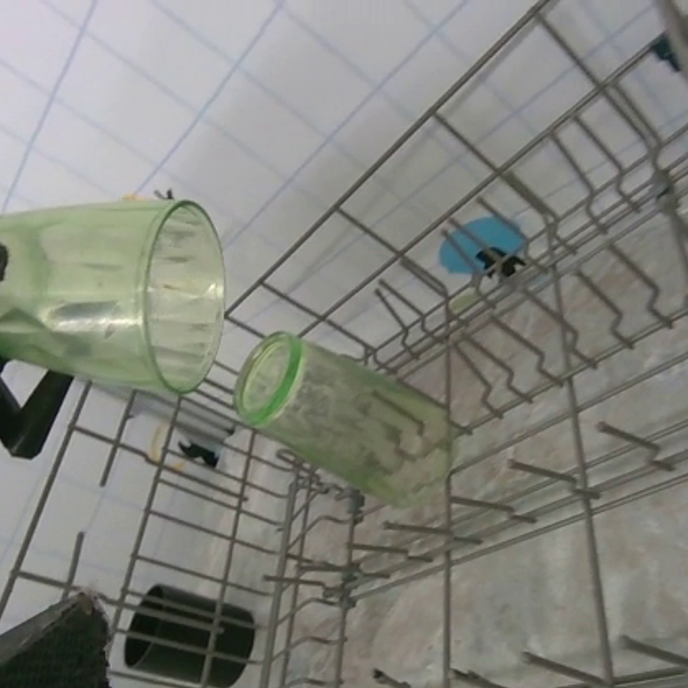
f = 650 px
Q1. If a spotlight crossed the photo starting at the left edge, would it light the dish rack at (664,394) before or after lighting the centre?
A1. after

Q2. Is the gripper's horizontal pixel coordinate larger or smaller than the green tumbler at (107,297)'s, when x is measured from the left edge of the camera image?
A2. larger

